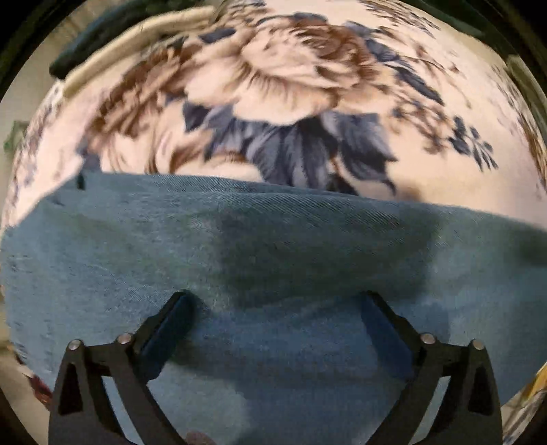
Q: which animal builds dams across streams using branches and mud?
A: beavers build dams out of branches and mud.
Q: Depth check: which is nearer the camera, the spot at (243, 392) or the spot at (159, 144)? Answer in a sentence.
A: Weighing the spot at (243, 392) against the spot at (159, 144) for camera distance, the nearer is the spot at (243, 392).
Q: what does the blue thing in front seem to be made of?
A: it looks like it's made of soft fabric.
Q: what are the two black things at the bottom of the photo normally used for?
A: they're gripper fingers, used for grabbing and holding things.
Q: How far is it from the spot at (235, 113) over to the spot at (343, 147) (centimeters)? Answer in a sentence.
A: The distance of the spot at (235, 113) from the spot at (343, 147) is about 7.7 cm.
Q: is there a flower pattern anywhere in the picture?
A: yes, there are big flowers printed on the pale cloth.
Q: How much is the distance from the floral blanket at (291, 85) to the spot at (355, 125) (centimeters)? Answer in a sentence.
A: From the floral blanket at (291, 85) to the spot at (355, 125) it is 5.8 cm.
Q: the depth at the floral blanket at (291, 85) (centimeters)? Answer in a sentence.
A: Looking through the camera, the floral blanket at (291, 85) is about 13.2 cm away.
